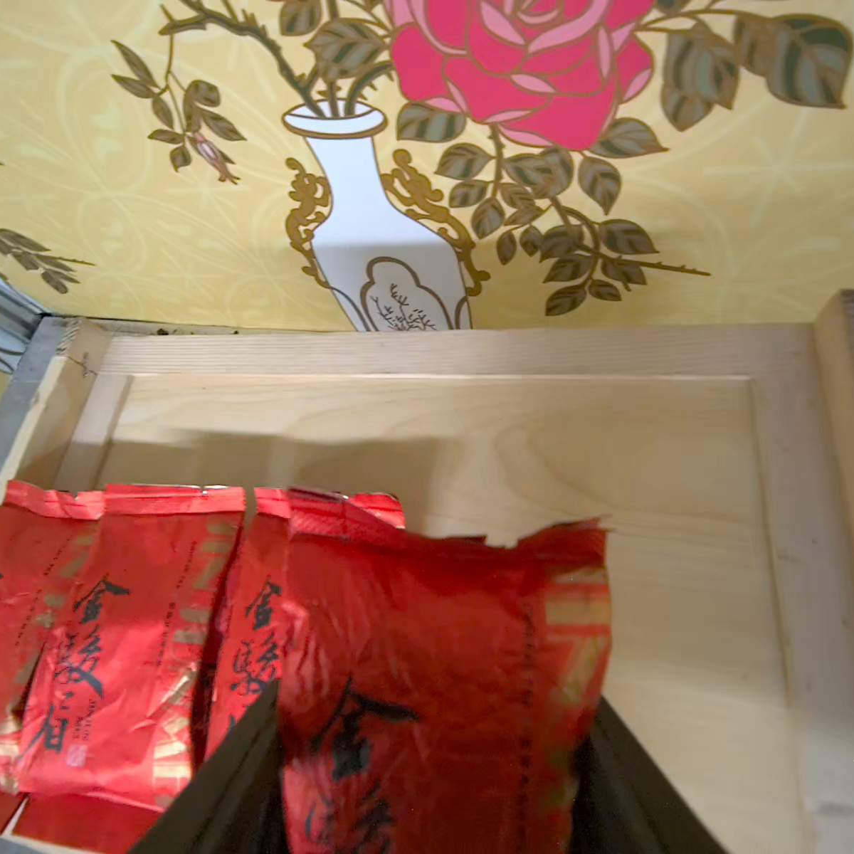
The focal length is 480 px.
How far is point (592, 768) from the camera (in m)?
0.078
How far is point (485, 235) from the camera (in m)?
0.338
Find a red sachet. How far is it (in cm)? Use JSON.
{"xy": [447, 647], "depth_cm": 7.6}
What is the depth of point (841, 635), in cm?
12.6
